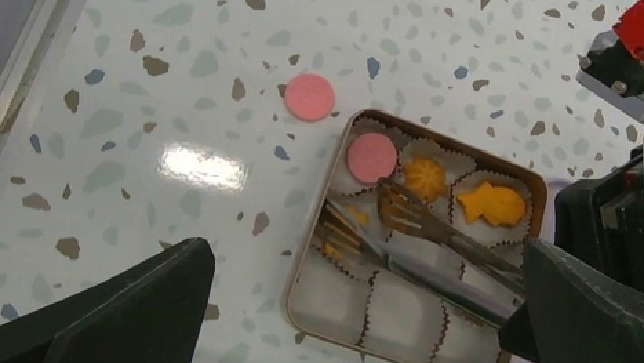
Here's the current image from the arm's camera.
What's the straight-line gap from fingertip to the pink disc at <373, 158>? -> 32.0 centimeters
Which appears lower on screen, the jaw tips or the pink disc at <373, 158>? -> the jaw tips
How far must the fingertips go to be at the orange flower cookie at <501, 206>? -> 35.6 centimeters
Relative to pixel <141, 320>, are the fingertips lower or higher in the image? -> higher
